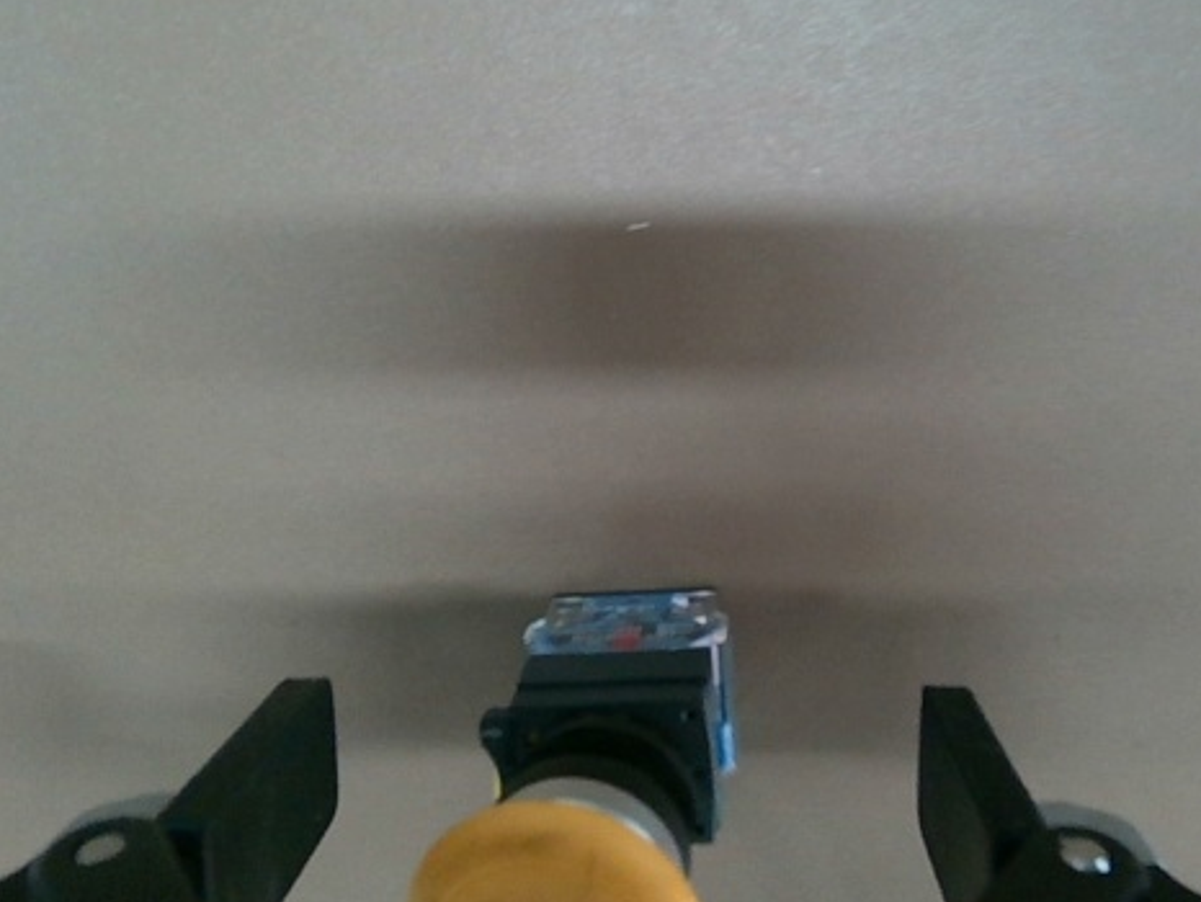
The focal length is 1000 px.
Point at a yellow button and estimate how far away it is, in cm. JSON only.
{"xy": [565, 880], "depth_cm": 11.8}
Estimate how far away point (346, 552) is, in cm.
19.5
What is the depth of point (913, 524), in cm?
19.1
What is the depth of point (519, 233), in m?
0.184
